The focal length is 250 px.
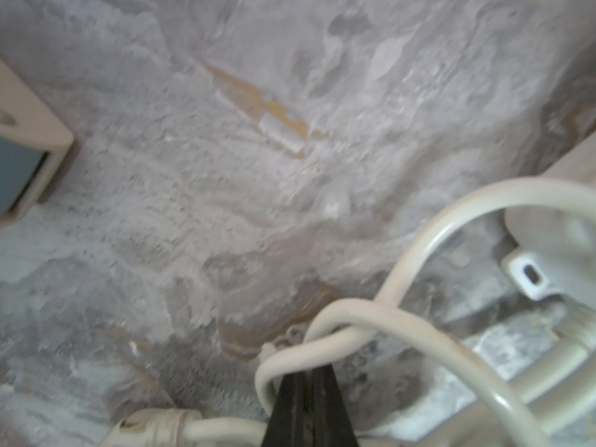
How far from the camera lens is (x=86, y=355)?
12.0cm

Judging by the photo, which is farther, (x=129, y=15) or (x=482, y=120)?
(x=129, y=15)

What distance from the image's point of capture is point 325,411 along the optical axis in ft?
0.215

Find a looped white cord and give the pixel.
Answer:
[536,202]

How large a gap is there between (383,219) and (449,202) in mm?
24

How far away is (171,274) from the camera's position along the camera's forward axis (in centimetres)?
11.0

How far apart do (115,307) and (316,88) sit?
123 mm

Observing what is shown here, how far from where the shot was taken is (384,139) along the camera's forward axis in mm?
91

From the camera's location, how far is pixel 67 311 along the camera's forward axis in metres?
0.121

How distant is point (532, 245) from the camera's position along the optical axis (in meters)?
0.077

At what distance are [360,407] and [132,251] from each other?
4.48 inches

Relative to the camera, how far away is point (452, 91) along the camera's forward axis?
8.6 centimetres

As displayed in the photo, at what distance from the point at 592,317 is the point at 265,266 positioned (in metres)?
0.105

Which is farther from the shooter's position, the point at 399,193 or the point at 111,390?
the point at 111,390

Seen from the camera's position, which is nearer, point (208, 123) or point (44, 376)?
point (208, 123)

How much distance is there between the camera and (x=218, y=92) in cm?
10.1

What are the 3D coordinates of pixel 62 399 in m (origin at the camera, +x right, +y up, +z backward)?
(-0.114, -0.080, -0.124)

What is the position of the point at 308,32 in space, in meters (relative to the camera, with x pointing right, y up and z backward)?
(0.004, 0.066, -0.093)
